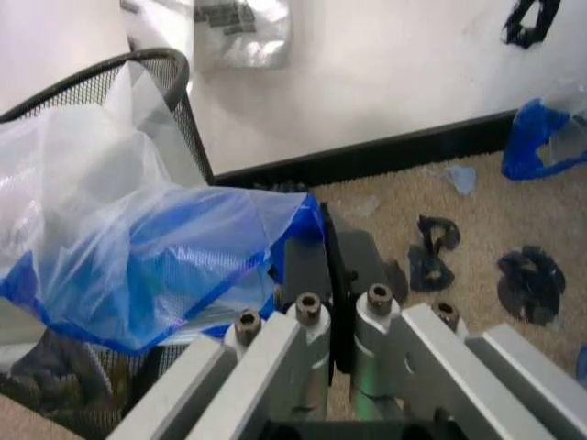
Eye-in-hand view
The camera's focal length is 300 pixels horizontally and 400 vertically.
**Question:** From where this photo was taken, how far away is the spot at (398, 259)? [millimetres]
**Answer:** 577 mm

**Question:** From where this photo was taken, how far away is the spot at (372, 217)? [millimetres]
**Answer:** 626 mm

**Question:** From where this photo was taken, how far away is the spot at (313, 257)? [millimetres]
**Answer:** 120 mm

